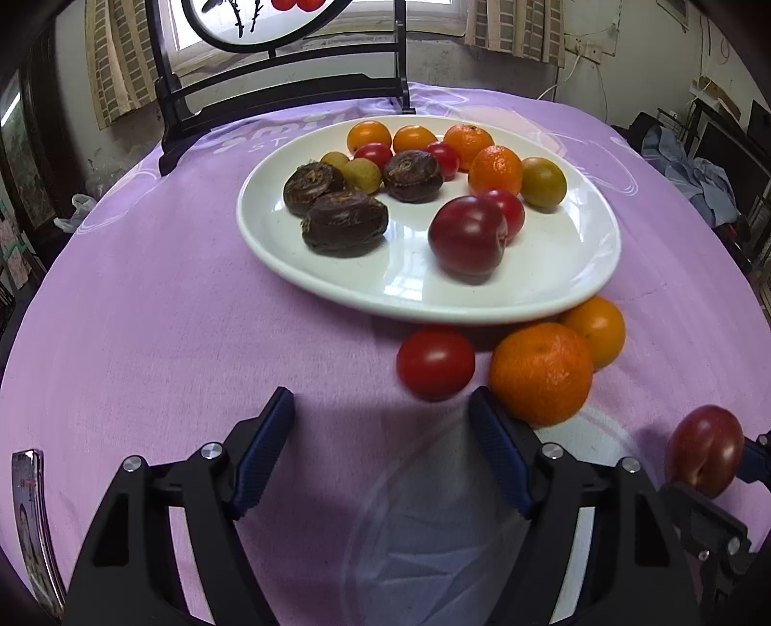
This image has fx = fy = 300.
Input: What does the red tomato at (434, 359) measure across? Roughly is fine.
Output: Roughly 3 cm.
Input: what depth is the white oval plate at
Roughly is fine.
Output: Somewhere near 16 cm.
